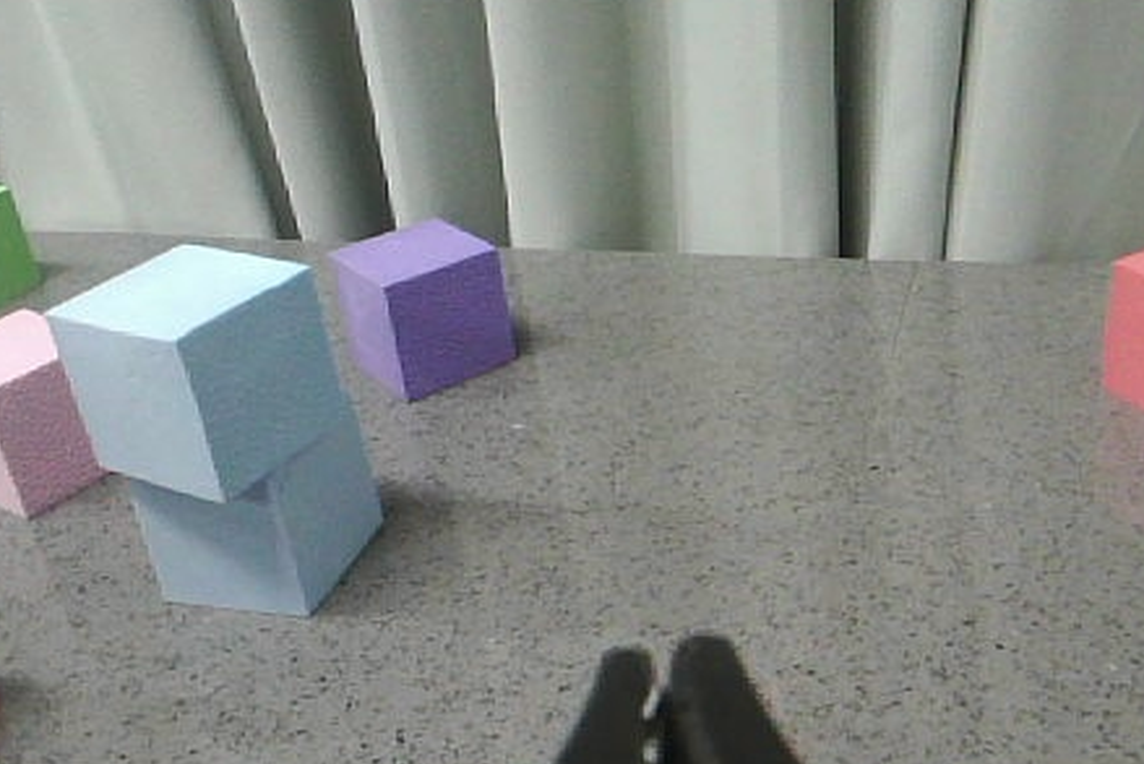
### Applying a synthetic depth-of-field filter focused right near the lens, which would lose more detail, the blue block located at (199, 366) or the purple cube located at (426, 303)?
The purple cube.

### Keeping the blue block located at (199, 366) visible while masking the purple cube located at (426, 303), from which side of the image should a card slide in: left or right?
Right.

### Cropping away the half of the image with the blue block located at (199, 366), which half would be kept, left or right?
Right.

